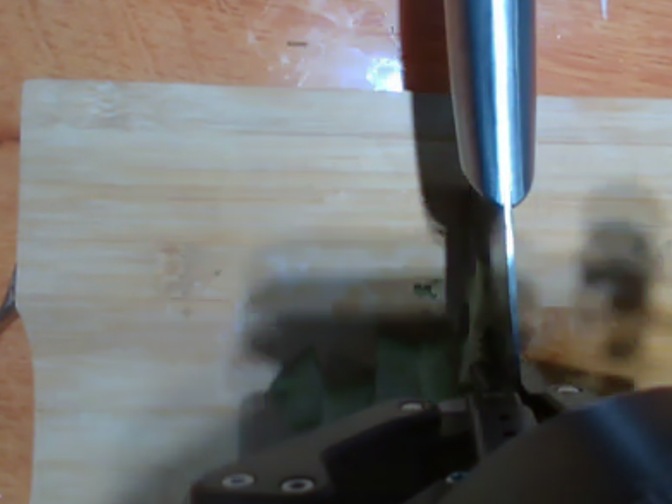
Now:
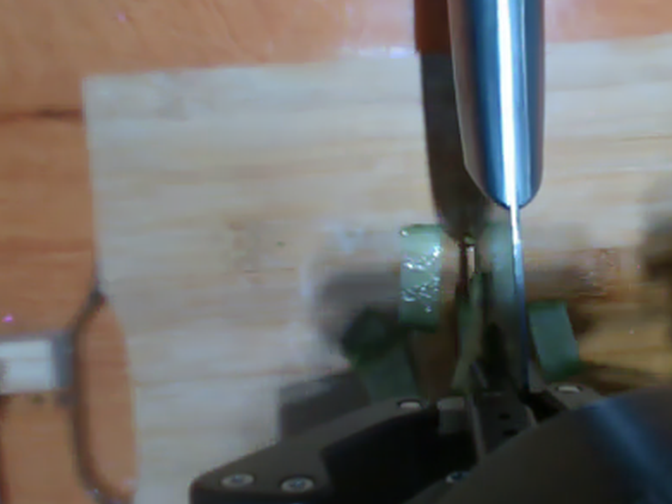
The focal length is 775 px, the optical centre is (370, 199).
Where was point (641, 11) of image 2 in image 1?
[577, 96]
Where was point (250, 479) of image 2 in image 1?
on the gripper
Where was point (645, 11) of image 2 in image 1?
[580, 97]
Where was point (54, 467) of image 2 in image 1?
out of view
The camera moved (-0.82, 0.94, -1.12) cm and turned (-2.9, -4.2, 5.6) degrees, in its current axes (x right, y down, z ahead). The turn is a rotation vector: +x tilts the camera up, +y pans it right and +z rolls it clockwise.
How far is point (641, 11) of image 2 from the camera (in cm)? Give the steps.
Same point in image 1: (577, 96)
Lens distortion: small
With the camera's turn undone = (577, 96) rotated by (2.9, 4.2, -5.6) degrees = (628, 30)
Disparity in y = 30 - 11 = 19 px
Pixels from centre = 30 - 199 = -169 px
Depth = (focal length * move down - pixels from centre * move ahead) / disparity = (775 * 0.94 - (-169) * (-1.12)) / 19 = (728.5 - 189.28) / 19 = 539.22 / 19 = 28.4 cm
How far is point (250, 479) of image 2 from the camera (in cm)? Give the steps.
Same point in image 1: it moves with the camera, so can't triangulate
Estimated depth: about 10.6 cm
